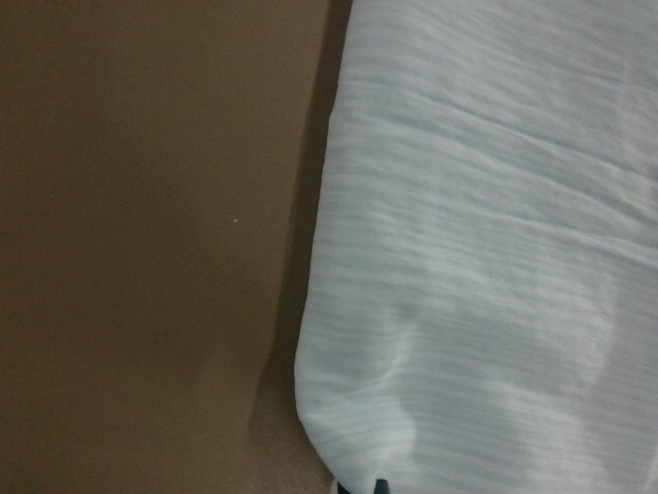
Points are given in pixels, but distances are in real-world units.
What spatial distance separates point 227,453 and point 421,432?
2.53 inches

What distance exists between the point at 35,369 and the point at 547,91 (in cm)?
18.9

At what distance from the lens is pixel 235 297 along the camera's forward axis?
6.02 inches

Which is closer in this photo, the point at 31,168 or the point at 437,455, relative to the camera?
the point at 31,168

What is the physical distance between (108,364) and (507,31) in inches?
6.71

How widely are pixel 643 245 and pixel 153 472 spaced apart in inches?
7.51

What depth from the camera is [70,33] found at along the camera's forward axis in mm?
139

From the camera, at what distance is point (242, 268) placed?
153 mm

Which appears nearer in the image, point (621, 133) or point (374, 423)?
point (374, 423)

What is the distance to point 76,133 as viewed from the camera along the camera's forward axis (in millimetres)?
141

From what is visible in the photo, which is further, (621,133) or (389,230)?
(621,133)

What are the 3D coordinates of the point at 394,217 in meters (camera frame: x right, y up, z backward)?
(0.021, 0.010, -0.155)

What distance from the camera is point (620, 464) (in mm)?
183

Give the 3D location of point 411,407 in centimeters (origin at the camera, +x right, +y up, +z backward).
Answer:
(2.7, -5.2, -15.9)

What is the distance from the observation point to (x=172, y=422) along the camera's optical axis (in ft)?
0.497

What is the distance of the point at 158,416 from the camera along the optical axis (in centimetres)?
15.1

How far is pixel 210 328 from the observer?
0.152 meters

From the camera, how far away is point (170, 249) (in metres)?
0.148

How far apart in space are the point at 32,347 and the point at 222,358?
0.056m

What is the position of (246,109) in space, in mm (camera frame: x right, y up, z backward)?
(-26, 44, -150)

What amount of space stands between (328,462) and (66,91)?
0.138 meters
